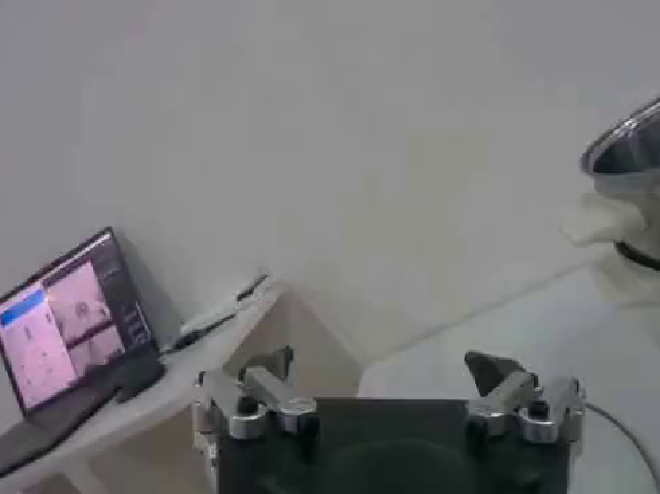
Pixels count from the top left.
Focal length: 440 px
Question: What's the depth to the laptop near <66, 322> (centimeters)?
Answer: ~88.3 centimeters

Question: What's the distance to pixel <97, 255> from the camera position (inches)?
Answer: ~33.5 inches

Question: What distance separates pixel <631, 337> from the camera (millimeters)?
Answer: ~470 millimeters

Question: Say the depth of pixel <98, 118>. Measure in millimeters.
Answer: ~793 millimeters

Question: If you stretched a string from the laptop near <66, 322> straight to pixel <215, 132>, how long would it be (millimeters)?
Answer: ~482 millimeters

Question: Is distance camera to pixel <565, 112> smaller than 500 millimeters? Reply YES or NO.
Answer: NO

